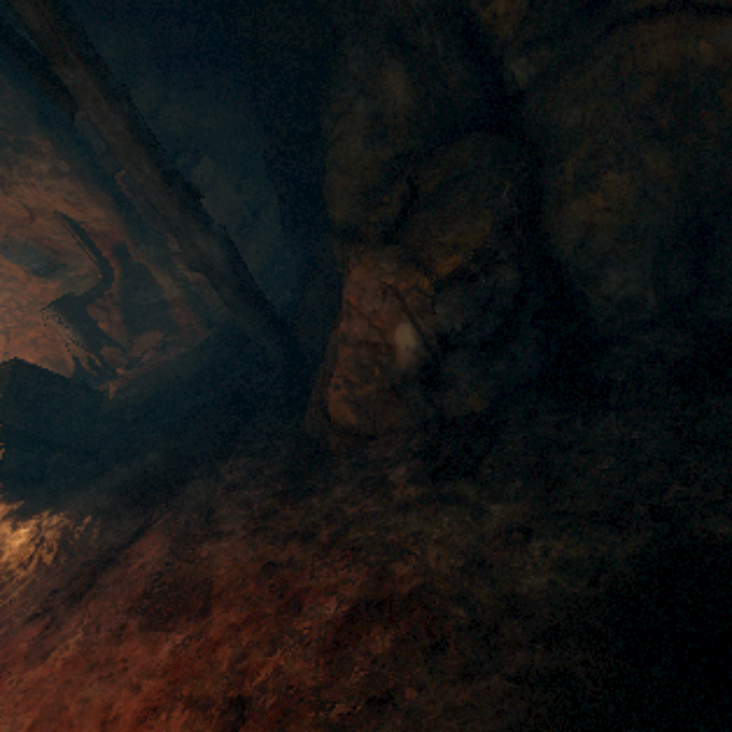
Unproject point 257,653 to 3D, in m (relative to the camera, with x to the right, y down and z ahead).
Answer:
(-0.53, 1.48, 3.88)

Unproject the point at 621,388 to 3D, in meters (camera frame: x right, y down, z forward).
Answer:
(1.49, 0.13, 4.15)

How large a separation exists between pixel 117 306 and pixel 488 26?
868cm

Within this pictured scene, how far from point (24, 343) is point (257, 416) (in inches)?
279

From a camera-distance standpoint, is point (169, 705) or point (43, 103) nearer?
point (169, 705)

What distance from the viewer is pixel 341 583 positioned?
399 cm

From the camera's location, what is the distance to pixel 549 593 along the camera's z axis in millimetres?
3139

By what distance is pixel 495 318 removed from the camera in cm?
481

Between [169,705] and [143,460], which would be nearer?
[169,705]

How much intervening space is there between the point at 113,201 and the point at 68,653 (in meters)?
6.22

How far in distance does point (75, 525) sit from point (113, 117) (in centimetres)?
353

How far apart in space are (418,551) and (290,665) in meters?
0.82

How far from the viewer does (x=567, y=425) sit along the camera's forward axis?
13.4ft

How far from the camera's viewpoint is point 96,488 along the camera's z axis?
7451mm

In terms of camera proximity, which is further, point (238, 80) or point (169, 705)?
point (238, 80)

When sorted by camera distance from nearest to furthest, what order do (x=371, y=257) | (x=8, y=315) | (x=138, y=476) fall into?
1. (x=371, y=257)
2. (x=138, y=476)
3. (x=8, y=315)

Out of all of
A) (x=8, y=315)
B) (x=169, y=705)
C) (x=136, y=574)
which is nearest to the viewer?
(x=169, y=705)

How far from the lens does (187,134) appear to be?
412 inches

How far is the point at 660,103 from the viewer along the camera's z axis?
14.8 ft

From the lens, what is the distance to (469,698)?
116 inches

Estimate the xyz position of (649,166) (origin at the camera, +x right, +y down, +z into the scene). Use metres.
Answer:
(1.78, -1.24, 4.48)

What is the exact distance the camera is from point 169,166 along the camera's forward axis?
668 cm

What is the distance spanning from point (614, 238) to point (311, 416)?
2596 millimetres
